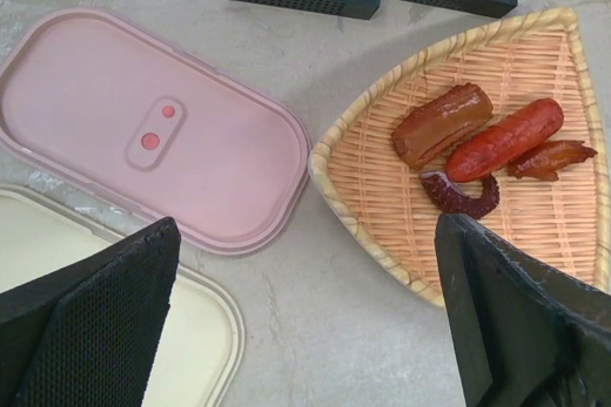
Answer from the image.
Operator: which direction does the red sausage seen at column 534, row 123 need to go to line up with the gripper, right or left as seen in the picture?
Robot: Left
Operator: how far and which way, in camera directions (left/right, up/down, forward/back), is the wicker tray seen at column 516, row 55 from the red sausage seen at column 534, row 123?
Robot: 0.6 cm left, then 4.8 cm up, then 1.8 cm forward
